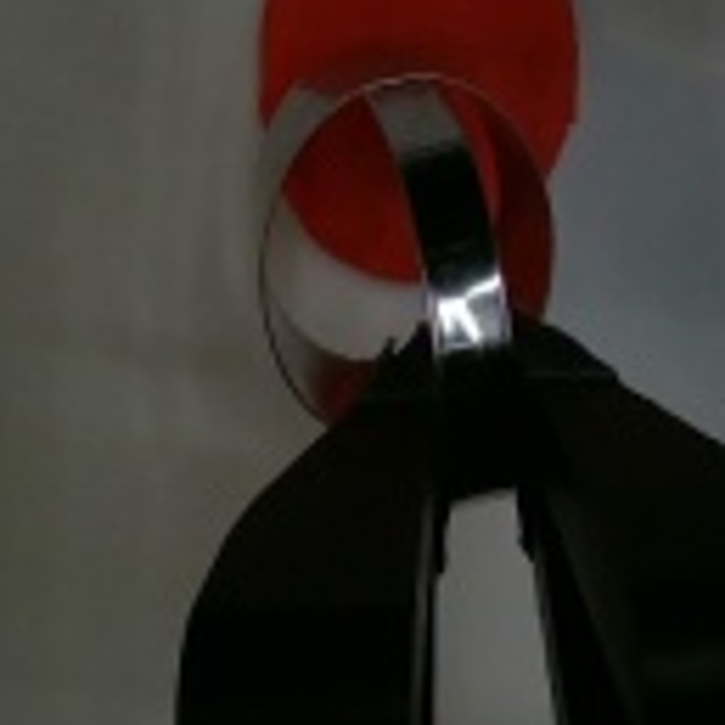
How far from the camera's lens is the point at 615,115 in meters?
0.216

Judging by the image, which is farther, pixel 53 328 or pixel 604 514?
pixel 53 328

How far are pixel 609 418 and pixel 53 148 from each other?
0.170 meters

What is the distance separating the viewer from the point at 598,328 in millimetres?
229

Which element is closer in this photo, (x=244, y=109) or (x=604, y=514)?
(x=604, y=514)

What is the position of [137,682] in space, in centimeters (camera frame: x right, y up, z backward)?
(-6.3, -6.8, -26.1)

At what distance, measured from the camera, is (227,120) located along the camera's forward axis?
22.2cm

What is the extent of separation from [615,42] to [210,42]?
10.1 cm

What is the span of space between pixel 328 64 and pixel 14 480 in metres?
0.122

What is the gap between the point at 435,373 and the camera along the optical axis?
119mm

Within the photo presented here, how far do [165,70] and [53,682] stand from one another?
135mm

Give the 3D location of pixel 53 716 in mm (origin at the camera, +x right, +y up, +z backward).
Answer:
(-88, -75, -265)

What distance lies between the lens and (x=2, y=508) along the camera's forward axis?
0.251m

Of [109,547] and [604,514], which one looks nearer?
[604,514]

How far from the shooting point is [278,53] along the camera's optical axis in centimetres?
21.4

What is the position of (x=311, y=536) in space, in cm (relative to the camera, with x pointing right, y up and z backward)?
(-0.5, -1.2, -8.6)

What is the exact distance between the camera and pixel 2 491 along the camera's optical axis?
249 millimetres

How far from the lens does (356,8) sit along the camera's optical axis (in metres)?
0.210

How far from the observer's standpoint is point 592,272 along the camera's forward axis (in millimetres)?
226

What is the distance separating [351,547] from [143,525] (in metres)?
0.177

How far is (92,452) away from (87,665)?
0.049m
